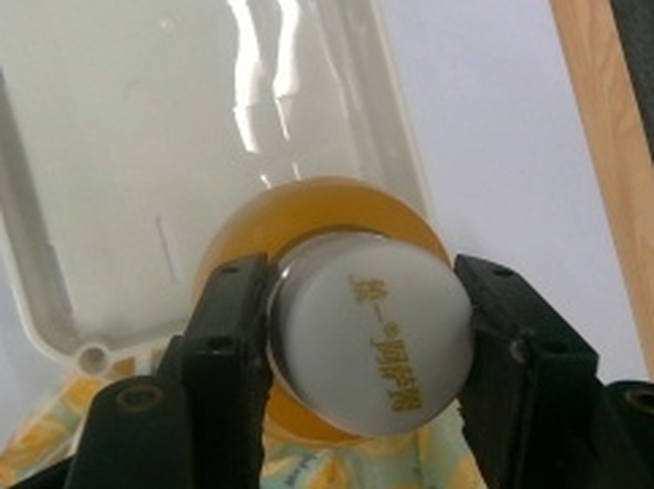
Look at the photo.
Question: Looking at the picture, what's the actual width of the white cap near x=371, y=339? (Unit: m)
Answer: 0.031 metres

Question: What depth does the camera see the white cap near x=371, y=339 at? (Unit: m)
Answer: 0.090 metres

